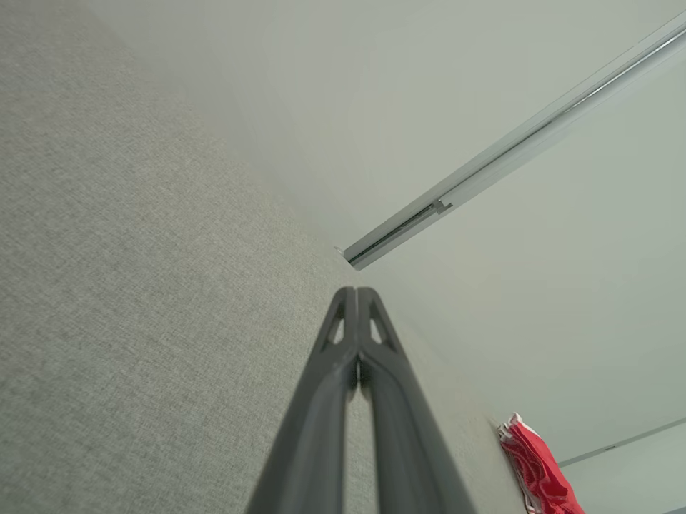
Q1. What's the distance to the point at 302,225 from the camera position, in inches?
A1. 17.6 inches

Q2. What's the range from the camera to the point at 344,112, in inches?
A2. 27.0 inches

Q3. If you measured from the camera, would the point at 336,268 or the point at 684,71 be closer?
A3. the point at 336,268

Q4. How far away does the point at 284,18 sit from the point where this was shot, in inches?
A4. 24.3 inches

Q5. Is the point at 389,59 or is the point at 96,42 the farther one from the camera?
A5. the point at 389,59

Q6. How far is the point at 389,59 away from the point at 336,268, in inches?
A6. 16.8 inches

